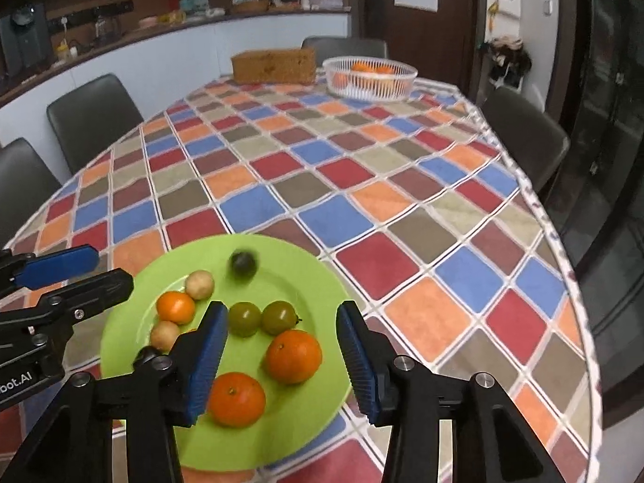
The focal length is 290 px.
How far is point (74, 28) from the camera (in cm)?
94.8
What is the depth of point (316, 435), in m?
0.15
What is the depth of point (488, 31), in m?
1.24
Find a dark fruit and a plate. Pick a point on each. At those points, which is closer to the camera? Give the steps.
Dark fruit: pixel (244, 265), depth ~ 25.9 cm
Plate: pixel (315, 432), depth ~ 15.3 cm
Depths: 15.3 < 25.9
Closer to the camera: plate
